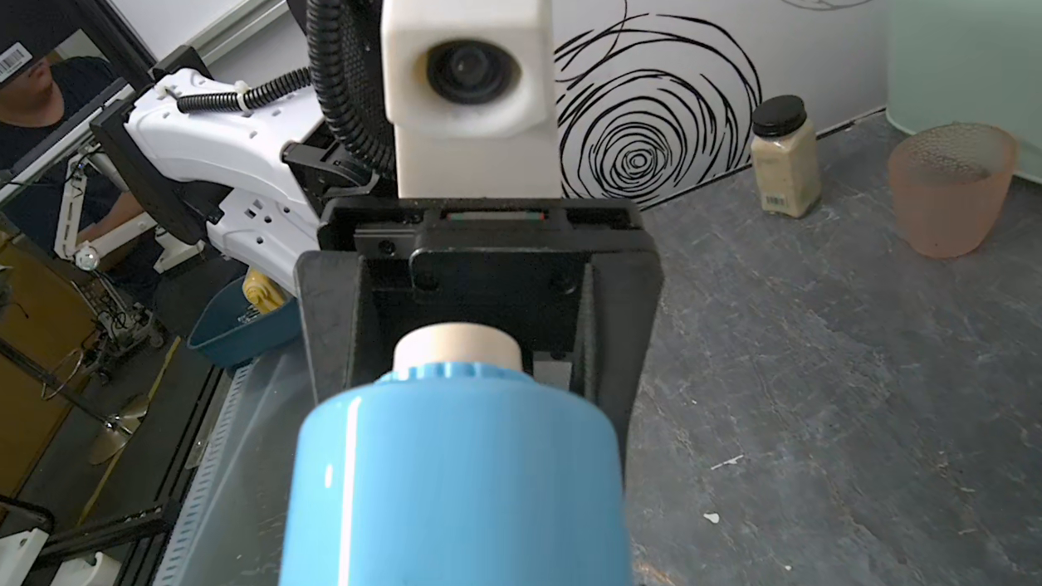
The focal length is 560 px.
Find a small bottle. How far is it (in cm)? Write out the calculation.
Position in the image: (783, 130)
Opposite edges: (779, 96), (790, 215)
Span in pixels = √((790 - 779)² + (215 - 96)²) = 120 px
Real span ≈ 10.9 cm
Distance = focal length × real span / span in pixels = 560 × 10.9 / 120 = 50.9 cm
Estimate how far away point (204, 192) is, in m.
0.431
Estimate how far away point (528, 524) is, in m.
0.073
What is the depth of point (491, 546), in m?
0.071
